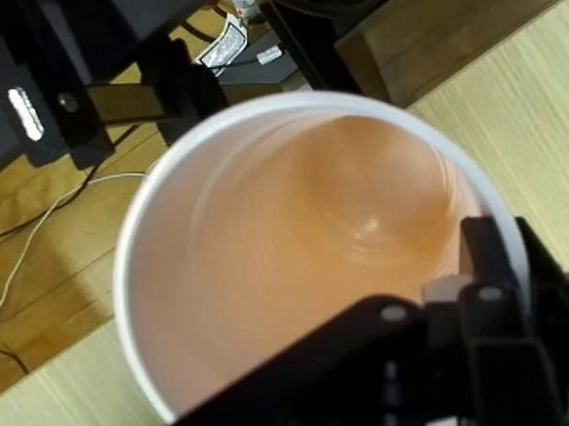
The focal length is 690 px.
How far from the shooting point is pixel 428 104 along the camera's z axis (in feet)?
1.009

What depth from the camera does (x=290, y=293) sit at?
0.232 meters

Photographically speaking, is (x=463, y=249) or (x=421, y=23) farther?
(x=421, y=23)

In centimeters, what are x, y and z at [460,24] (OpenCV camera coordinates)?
(28.4, -30.7, 108.8)

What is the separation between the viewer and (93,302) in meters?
1.368

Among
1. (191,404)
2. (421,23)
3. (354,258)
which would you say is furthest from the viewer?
(421,23)

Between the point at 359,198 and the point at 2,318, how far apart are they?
1310mm

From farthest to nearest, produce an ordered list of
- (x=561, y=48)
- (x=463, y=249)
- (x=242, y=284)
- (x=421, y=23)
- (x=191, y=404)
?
(x=421, y=23) > (x=561, y=48) > (x=242, y=284) > (x=191, y=404) > (x=463, y=249)

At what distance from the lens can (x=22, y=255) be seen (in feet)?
4.541

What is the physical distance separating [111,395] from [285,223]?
192 millimetres

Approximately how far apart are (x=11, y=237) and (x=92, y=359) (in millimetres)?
1077

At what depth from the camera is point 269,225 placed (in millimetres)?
236

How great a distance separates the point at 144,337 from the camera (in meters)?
0.177

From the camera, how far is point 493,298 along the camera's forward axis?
12.3 centimetres

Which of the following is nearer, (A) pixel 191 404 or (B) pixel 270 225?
(A) pixel 191 404

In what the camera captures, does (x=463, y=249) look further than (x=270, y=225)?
No

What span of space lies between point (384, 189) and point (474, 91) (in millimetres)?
76

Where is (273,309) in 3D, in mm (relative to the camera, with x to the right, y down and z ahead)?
(-3, 31, 224)

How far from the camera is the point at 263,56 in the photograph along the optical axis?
101.9cm

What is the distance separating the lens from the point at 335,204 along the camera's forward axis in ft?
0.861

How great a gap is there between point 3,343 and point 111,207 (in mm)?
374

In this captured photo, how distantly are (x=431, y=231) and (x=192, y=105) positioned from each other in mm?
142

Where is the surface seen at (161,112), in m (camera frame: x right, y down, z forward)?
(-0.056, -0.047, 0.328)
